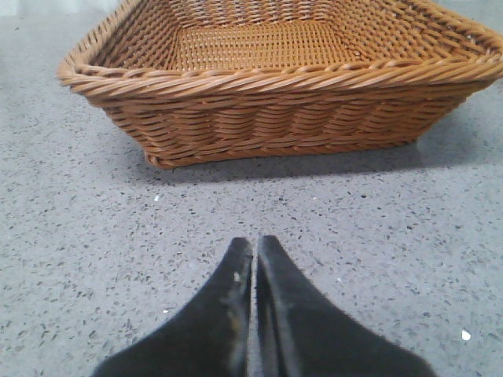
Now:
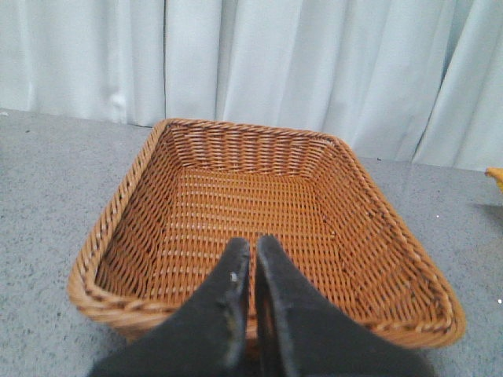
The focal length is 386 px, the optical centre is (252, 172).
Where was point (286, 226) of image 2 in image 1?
[304, 56]
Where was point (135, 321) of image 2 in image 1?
[137, 85]
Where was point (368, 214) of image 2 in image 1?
[395, 15]
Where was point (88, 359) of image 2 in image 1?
[106, 175]
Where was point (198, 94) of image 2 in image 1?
out of view
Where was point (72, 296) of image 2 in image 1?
[61, 77]
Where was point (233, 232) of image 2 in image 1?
[245, 67]
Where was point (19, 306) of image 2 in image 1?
[27, 147]
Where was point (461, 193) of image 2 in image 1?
[499, 18]
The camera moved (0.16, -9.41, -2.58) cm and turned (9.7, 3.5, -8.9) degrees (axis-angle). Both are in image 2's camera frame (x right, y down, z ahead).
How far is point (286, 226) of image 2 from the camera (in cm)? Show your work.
Match in image 1: (304, 56)
Lens distortion: small
Without the rotation = (304, 56) rotated by (-9.7, -3.5, 8.9) degrees = (291, 132)
Shift in y = 132 - 226 = -94 px
Pixels from centre = 132 - 172 = -40 px
Depth = (focal length * move down - pixels from centre * move ahead) / shift = (386 * (-9.41) - (-40) * (-2.58)) / (-94) = (-3632.26 - 103.2) / (-94) = -3735.46 / (-94) = 39.7 cm
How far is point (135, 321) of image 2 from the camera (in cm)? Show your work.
Match in image 1: (137, 85)
Lens distortion: small
Without the rotation = (137, 85) rotated by (-9.7, -3.5, 8.9) degrees = (124, 132)
Shift in y = 132 - 321 = -189 px
Pixels from centre = 132 - 172 = -40 px
Depth = (focal length * move down - pixels from centre * move ahead) / shift = (386 * (-9.41) - (-40) * (-2.58)) / (-189) = (-3632.26 - 103.2) / (-189) = -3735.46 / (-189) = 19.8 cm
